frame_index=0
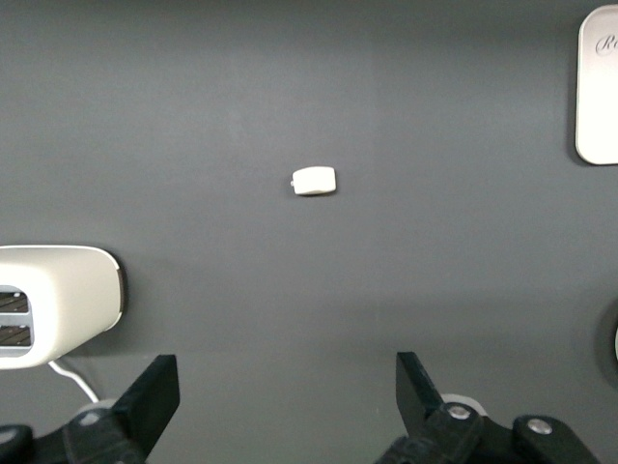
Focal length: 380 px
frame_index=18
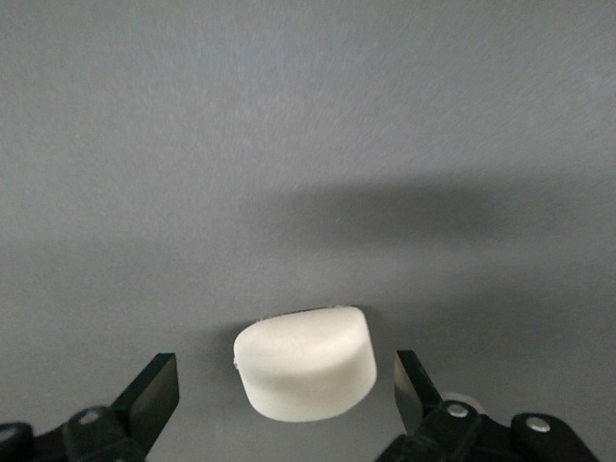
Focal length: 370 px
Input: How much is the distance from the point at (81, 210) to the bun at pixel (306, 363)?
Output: 13.3 centimeters
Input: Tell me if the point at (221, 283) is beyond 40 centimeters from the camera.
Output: no
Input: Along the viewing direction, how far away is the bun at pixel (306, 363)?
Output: 15.9 centimeters
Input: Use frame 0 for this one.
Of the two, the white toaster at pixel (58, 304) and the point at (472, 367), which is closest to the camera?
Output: the white toaster at pixel (58, 304)
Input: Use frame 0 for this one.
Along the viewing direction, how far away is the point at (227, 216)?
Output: 58.5 centimeters
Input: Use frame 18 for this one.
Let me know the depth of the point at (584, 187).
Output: 16.0 centimeters
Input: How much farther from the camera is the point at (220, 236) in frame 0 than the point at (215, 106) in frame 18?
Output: 42.2 centimeters
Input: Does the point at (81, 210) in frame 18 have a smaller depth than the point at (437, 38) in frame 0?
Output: yes
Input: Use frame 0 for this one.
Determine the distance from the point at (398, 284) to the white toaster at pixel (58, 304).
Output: 46.5 centimeters
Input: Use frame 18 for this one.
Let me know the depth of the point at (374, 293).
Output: 17.8 centimeters
